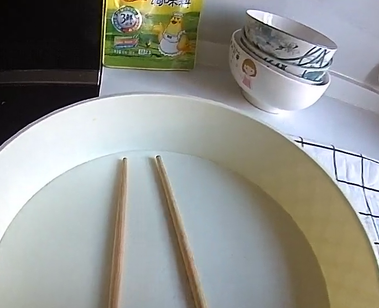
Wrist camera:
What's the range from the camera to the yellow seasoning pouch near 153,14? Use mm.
416

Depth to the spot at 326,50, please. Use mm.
354

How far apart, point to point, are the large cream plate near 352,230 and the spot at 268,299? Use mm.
86

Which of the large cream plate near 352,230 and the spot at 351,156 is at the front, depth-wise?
large cream plate near 352,230

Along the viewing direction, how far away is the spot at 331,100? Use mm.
543

